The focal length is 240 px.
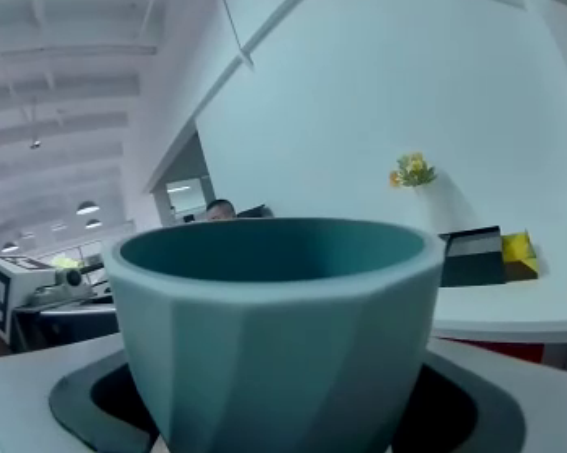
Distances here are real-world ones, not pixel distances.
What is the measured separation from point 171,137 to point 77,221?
13.614 ft

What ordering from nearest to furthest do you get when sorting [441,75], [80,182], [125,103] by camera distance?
[441,75] → [125,103] → [80,182]

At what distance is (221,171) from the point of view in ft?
6.790

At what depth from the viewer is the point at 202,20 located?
60.36 inches

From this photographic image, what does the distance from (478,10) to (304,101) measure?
2.940ft

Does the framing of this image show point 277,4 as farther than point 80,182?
No

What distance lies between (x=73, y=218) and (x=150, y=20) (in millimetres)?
4728

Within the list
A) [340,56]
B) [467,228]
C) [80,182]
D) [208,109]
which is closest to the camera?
[467,228]

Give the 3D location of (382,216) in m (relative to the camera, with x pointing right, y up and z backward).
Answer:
(0.465, 0.041, -1.106)

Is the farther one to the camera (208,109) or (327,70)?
(208,109)

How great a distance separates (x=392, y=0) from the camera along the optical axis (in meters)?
0.711

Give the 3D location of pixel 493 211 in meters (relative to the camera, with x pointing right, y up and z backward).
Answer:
(0.772, 0.037, -0.745)

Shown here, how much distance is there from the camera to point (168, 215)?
460.4 centimetres

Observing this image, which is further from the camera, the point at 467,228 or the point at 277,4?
the point at 277,4

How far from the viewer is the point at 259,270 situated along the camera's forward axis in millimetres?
110

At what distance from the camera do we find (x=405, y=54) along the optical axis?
776 mm

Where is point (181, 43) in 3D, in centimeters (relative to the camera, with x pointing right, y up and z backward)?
(-98.0, 172.5, -184.9)

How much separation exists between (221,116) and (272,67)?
688 mm

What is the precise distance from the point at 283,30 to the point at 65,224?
6.129 meters

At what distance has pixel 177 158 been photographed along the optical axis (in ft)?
10.556

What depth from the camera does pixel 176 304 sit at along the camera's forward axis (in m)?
0.047

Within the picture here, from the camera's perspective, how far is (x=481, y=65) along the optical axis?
0.601 meters

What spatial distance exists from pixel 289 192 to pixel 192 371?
58.65 inches
